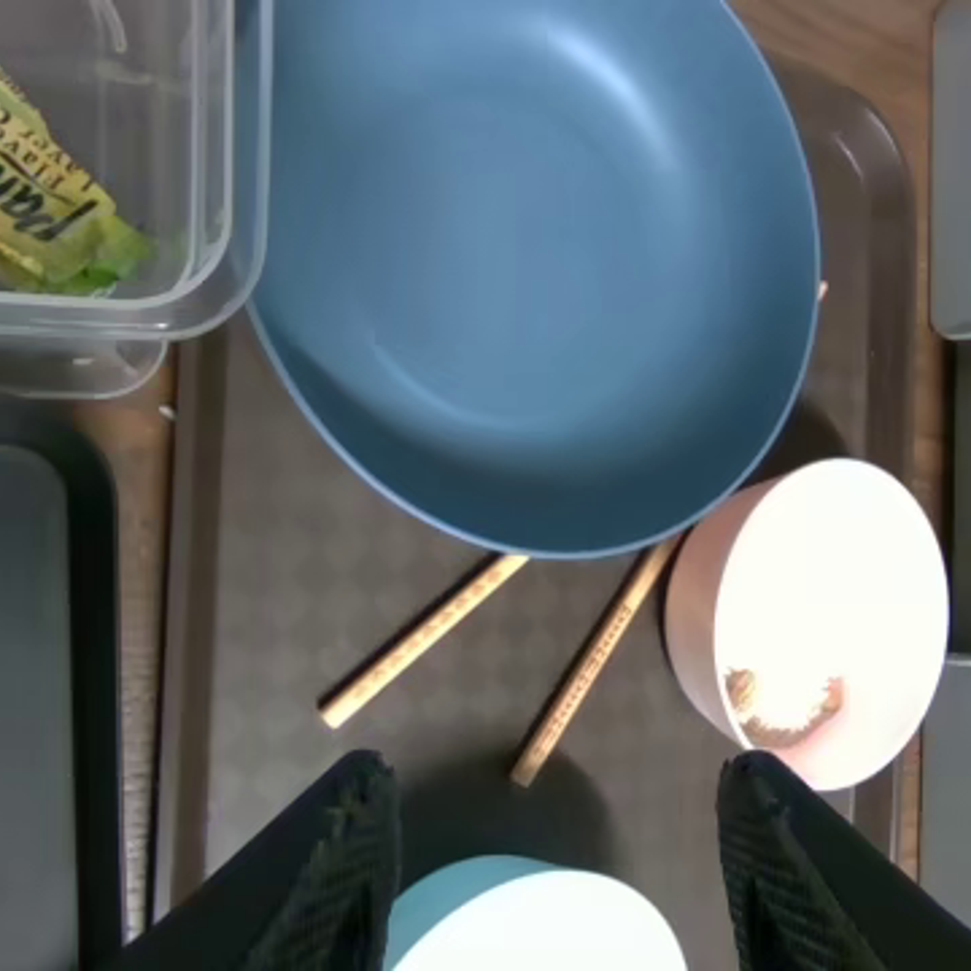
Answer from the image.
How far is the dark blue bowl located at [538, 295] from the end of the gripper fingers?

Something like 23.5 cm.

